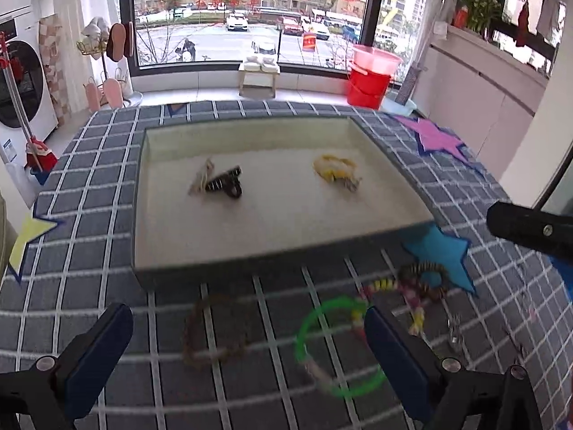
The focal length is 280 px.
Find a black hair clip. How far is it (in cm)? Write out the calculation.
Location: (227, 182)
Edges: (206, 183), (239, 182)
Apparent size = sqrt((239 - 206)^2 + (183 - 182)^2) = 33 px
Physical size: about 3.3 cm
Distance = focal length * physical size / apparent size = 280 * 3.3 / 33 = 28.0 cm
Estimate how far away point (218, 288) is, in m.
0.215
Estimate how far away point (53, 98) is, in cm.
131.9
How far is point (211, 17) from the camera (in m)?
1.520
